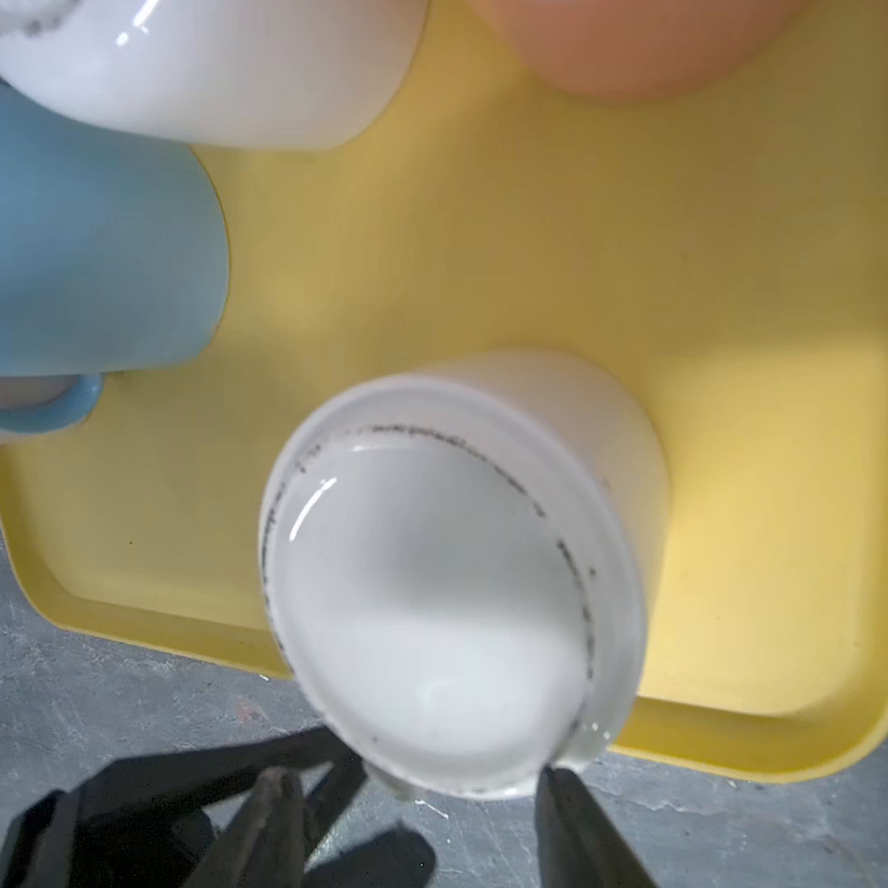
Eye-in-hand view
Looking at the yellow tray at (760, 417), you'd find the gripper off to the left in this shot.
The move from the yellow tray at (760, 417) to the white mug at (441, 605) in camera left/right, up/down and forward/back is 8.4 cm left, 3.7 cm down and 3.9 cm back.
